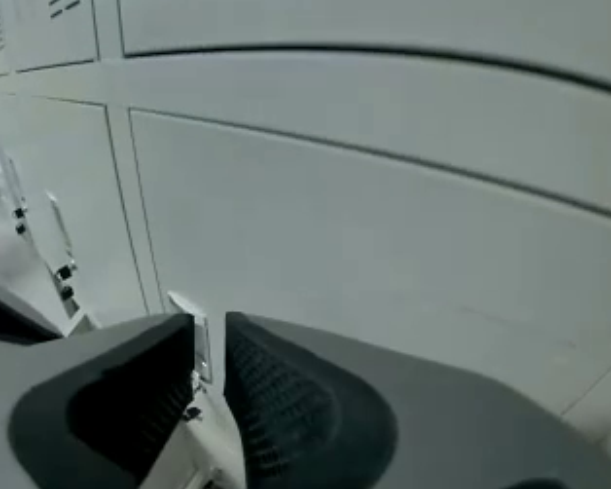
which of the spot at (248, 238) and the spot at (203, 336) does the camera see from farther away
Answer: The spot at (203, 336)
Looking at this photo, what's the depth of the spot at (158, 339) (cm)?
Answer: 8.4 centimetres
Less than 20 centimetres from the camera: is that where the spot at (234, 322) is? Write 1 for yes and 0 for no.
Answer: 1
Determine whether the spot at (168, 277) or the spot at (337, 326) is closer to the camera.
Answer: The spot at (337, 326)
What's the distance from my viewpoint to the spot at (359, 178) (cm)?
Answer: 10.9 centimetres
